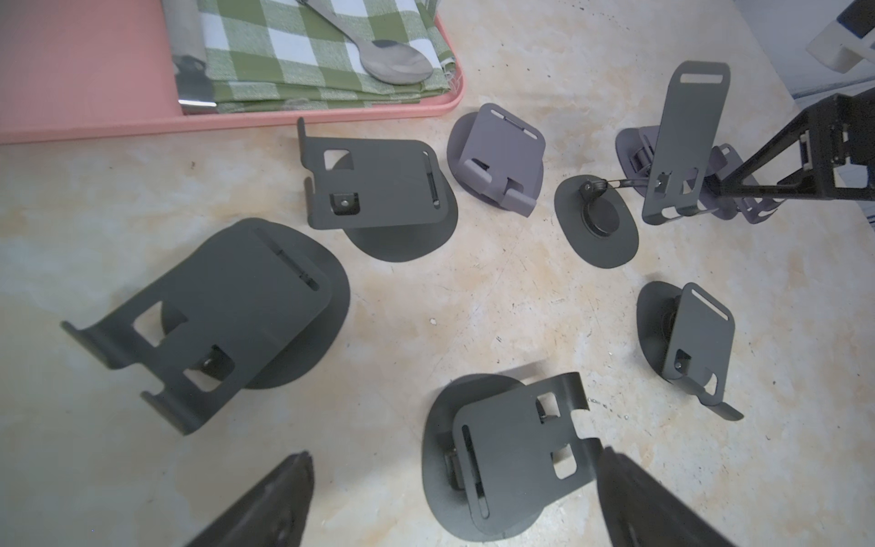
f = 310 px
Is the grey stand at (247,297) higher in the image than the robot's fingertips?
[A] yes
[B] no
[A] yes

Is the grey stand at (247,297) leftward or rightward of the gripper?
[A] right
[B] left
[B] left

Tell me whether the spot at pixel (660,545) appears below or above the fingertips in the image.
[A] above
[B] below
[B] below

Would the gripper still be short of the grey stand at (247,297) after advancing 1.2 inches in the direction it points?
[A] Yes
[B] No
[A] Yes

